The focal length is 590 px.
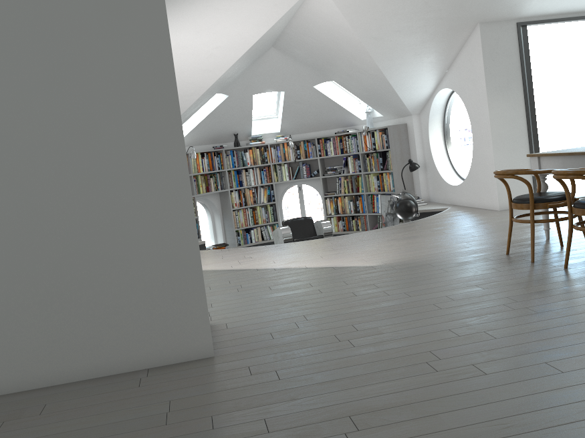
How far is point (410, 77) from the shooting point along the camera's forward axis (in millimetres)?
8578

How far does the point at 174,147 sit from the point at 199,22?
12.2 ft

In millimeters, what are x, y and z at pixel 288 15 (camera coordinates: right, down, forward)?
(-48, -2467, 7083)

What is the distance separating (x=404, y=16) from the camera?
280 inches

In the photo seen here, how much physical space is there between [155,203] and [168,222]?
0.12 m

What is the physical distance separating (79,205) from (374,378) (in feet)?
5.78

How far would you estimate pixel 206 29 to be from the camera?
21.7 ft

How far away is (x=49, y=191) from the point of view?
3.13m

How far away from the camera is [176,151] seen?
10.6ft

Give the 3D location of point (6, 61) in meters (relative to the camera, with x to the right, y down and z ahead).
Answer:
(-1.49, -0.82, 3.03)

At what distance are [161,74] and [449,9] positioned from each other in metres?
5.07

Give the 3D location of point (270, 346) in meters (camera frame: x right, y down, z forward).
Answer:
(-0.13, 0.73, 3.42)

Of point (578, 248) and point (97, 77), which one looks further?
point (578, 248)

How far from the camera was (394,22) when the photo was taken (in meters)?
7.19

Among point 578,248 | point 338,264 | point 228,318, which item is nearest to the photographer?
point 228,318

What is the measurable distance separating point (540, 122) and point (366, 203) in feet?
46.2

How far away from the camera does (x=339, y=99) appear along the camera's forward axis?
422 inches

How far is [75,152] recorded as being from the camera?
313 centimetres

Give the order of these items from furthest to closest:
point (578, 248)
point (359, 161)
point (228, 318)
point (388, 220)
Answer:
point (359, 161) → point (388, 220) → point (578, 248) → point (228, 318)

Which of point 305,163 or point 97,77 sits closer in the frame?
point 97,77

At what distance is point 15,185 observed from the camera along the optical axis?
3093mm

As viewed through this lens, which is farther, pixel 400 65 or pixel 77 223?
pixel 400 65

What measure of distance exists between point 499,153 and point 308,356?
18.1 feet
